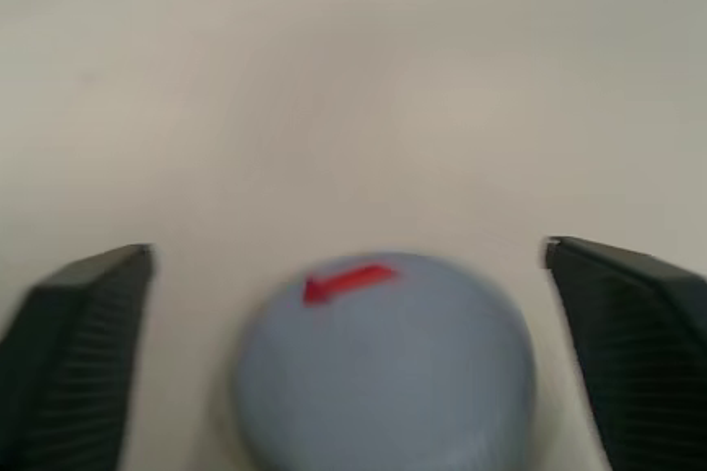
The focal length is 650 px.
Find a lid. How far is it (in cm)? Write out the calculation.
Pixel: (386, 382)
Endpoints: (232, 387), (535, 387)
Size in the image = 535 − 232 = 303 px
Actual size ≈ 4.5 cm
Distance from the camera = focal length × actual size / size in the image = 650 × 4.5 / 303 = 9.7 cm
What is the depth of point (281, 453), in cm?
8.9
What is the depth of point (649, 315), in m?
0.072
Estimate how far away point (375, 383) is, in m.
0.092
